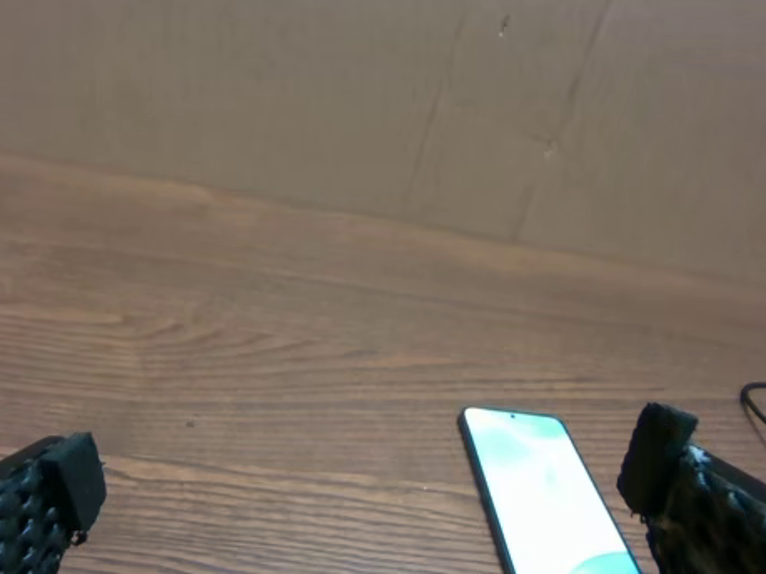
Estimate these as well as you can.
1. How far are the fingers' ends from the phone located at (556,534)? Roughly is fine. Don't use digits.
twenty-five centimetres
